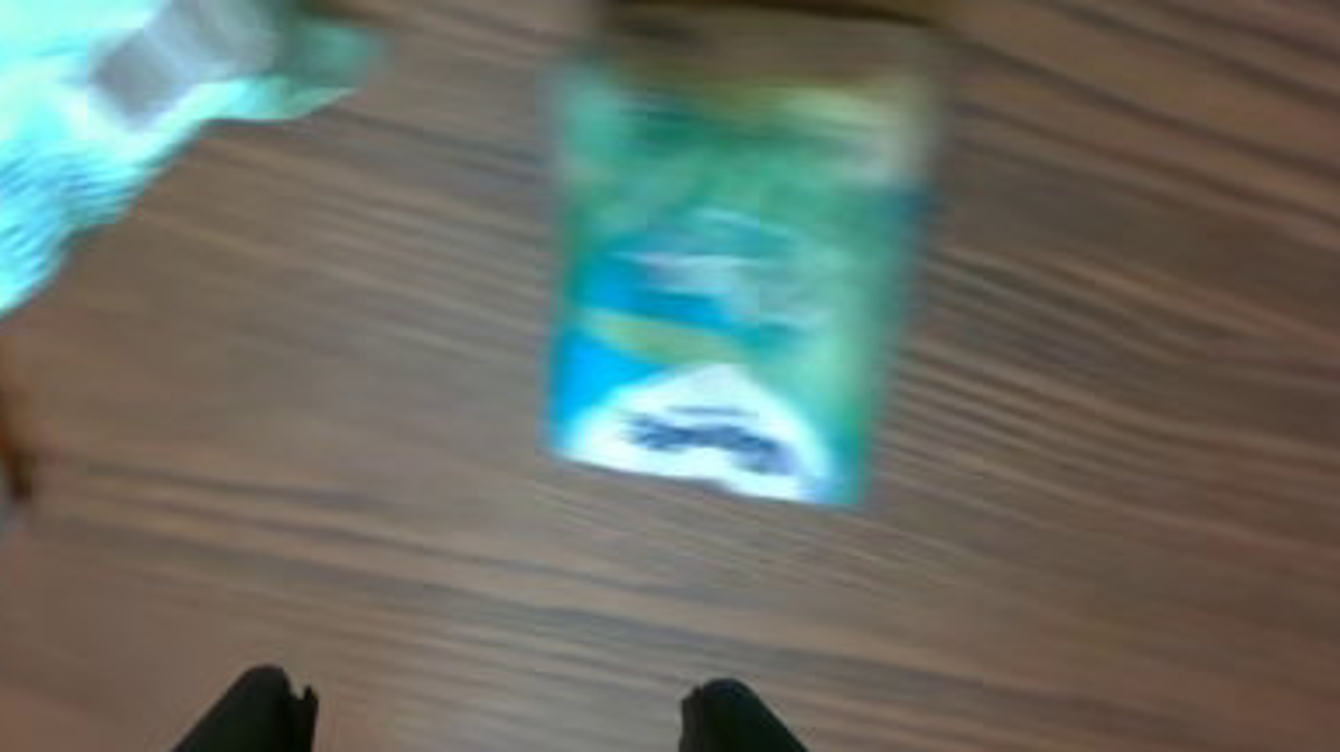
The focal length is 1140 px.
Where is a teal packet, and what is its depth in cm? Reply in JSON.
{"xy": [750, 117], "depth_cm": 14.8}
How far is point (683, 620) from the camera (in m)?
0.245
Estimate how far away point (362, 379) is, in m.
0.228
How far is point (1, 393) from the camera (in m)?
0.255
